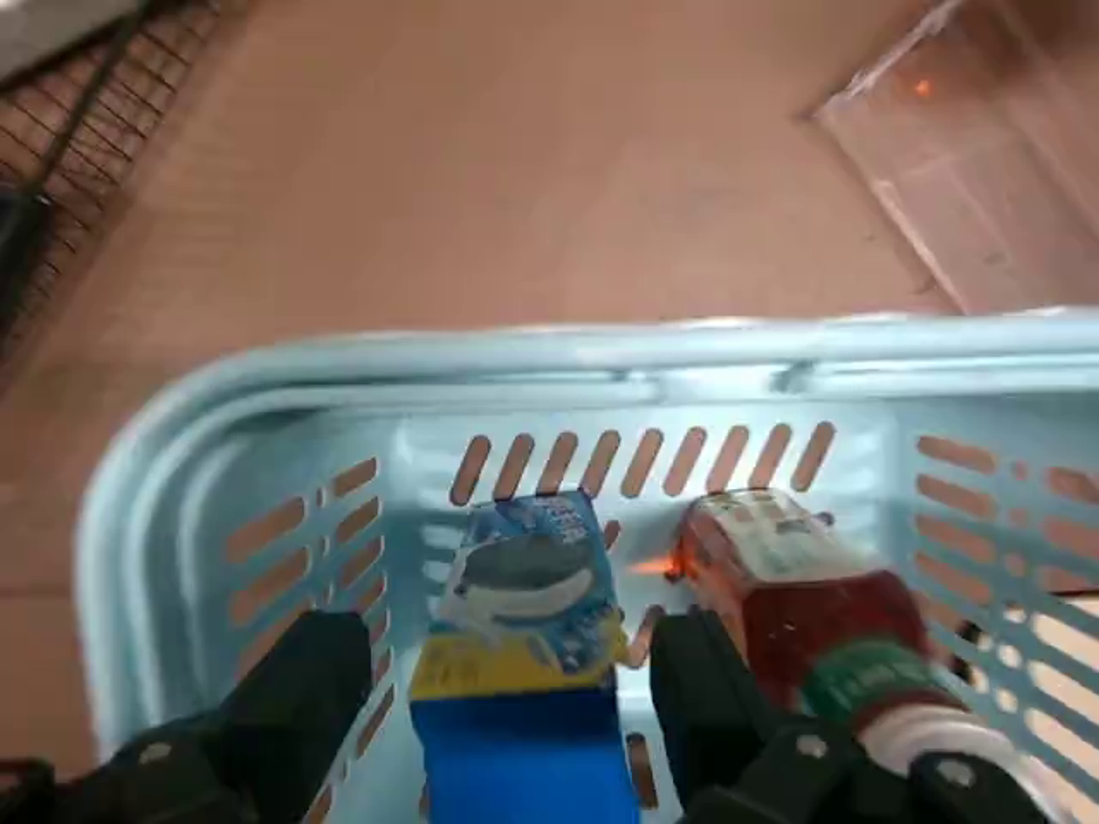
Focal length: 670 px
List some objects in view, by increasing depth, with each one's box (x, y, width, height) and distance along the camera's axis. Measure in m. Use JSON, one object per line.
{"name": "blue carton box", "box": [410, 493, 229, 331], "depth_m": 0.167}
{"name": "light blue plastic basket", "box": [77, 312, 1022, 510], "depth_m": 0.201}
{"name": "red sauce bottle", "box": [677, 489, 285, 242], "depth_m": 0.204}
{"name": "black wire basket", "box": [0, 0, 227, 362], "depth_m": 0.260}

